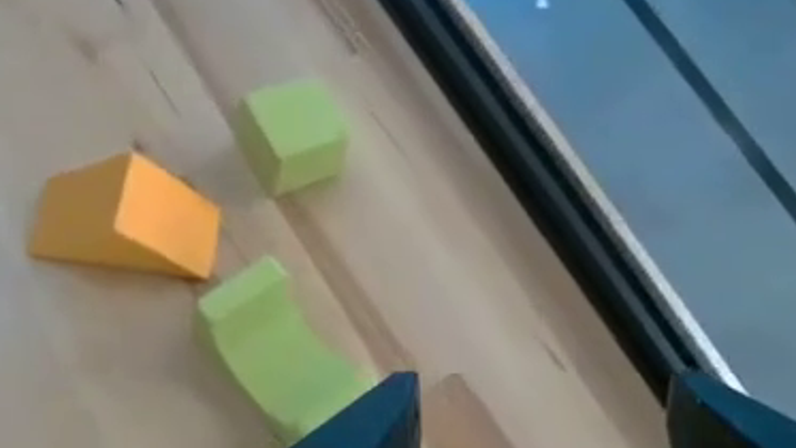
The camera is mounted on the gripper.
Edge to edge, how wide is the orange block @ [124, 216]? 3.9 cm
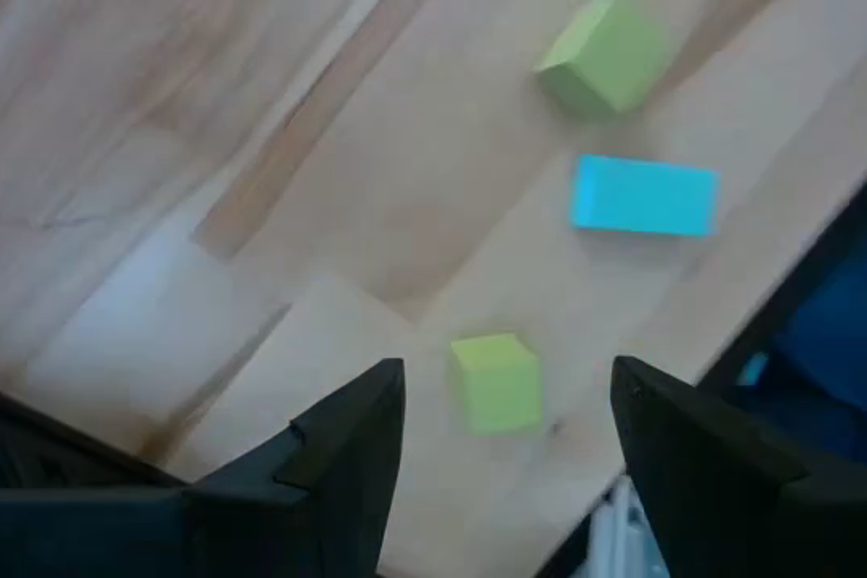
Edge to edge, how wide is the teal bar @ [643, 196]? 2.9 cm
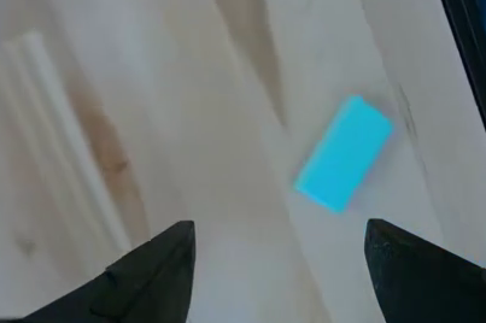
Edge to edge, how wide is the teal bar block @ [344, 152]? 3.3 cm
